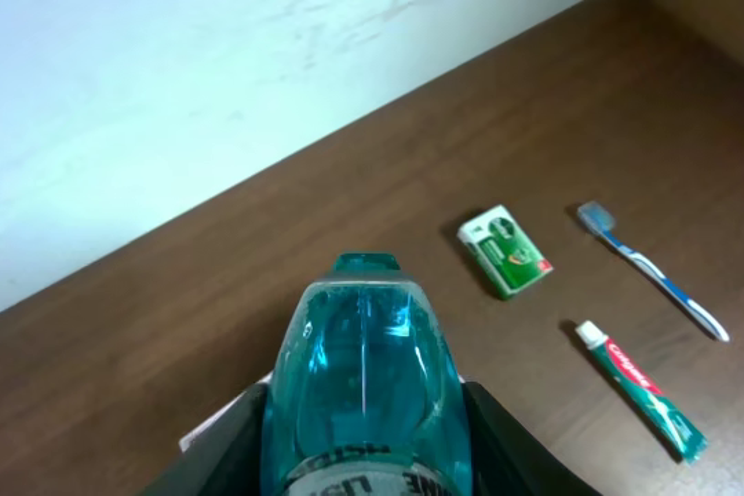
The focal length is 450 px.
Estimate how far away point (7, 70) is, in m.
0.30
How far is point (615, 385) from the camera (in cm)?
42.8
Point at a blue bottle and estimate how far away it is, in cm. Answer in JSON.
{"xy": [364, 425], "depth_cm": 7.1}
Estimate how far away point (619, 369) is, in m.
0.42
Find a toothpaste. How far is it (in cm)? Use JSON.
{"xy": [670, 420], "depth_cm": 40.3}
